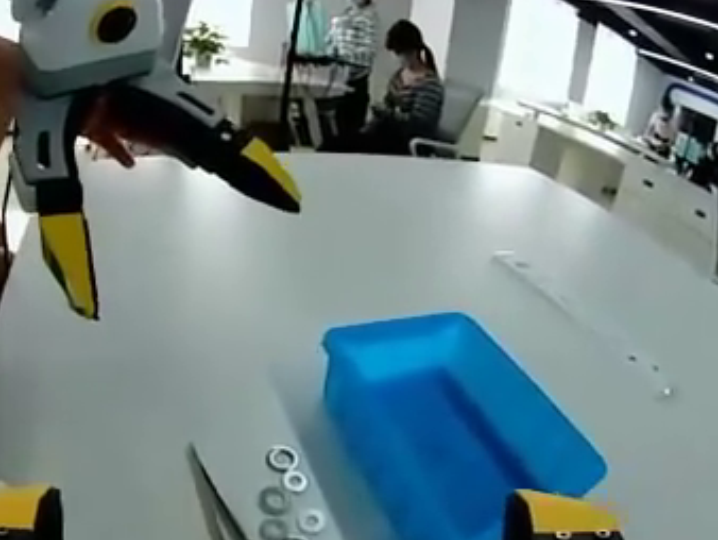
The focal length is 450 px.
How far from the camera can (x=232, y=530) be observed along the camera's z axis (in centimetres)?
20.0

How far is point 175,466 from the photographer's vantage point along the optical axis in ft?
0.742

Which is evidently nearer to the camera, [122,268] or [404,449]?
[404,449]

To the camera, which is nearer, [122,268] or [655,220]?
[122,268]

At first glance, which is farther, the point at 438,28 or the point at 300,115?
the point at 438,28

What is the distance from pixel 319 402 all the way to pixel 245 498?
94 millimetres

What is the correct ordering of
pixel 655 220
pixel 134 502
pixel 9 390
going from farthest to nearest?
pixel 655 220 > pixel 9 390 > pixel 134 502

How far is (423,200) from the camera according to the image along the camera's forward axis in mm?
732

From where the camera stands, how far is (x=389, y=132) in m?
2.322

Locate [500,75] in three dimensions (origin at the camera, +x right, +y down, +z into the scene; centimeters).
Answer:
(161.2, -212.4, 446.6)

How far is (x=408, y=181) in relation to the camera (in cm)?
81.3

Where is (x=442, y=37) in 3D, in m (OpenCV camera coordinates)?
(0.880, -2.237, 3.895)

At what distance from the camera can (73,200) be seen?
0.171 m

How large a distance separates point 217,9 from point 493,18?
2.692 metres

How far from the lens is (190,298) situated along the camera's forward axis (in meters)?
0.375

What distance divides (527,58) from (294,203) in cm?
536.5

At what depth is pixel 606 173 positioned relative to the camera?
3132mm

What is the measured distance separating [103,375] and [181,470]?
10.2 cm

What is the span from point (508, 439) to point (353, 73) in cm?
250.7

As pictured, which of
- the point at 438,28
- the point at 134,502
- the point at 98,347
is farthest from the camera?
the point at 438,28

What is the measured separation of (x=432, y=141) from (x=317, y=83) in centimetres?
67.6

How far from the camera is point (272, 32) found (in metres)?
3.822

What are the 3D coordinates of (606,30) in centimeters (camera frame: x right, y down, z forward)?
(346.7, -320.3, 478.0)
